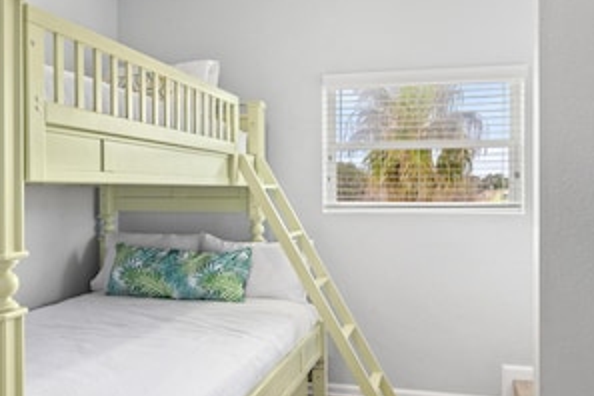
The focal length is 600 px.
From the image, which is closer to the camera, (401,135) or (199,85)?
(199,85)

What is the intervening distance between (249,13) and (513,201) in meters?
1.97

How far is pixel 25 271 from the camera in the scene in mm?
3128

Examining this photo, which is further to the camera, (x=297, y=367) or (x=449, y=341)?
(x=449, y=341)

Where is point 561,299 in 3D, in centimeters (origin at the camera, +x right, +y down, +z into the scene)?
(97, 38, 221)

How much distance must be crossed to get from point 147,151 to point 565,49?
1.60m

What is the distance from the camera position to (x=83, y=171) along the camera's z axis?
1842 millimetres

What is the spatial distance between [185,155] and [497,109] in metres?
1.86

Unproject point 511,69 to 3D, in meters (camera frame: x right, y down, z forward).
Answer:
(1.20, -0.72, 3.41)

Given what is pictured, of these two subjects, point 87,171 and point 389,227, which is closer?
point 87,171

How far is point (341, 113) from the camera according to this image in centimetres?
368

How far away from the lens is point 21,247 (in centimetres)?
150

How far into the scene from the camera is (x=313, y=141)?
12.1 ft

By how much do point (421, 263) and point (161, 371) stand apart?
6.44 feet

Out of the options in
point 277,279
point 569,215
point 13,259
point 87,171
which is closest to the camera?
point 13,259

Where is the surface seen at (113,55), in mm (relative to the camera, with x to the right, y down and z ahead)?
(-627, -484, 2049)

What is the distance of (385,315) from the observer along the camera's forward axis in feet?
11.6

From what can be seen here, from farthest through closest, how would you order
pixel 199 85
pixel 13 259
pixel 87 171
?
pixel 199 85
pixel 87 171
pixel 13 259

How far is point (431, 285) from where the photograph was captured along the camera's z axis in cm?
348

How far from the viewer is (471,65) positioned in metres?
3.47

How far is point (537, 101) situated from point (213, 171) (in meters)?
1.52

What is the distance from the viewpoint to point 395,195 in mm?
3595

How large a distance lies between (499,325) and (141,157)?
224 centimetres
